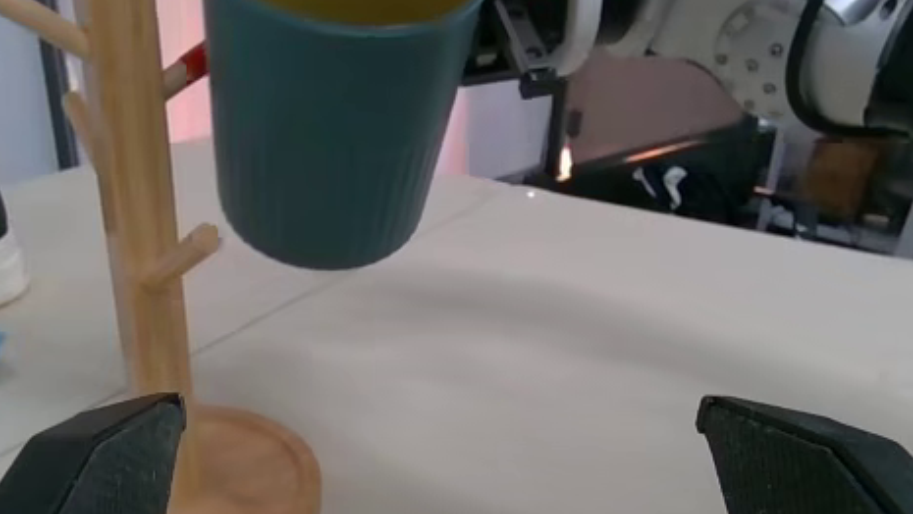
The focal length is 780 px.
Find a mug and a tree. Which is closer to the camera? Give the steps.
Mug: at (338, 79), depth ≈ 20.4 cm
Tree: at (122, 128), depth ≈ 23.7 cm
Comparison: 20.4 < 23.7
Closer: mug
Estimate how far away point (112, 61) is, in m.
0.227
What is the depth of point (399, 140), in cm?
22.7
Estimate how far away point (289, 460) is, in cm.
35.3
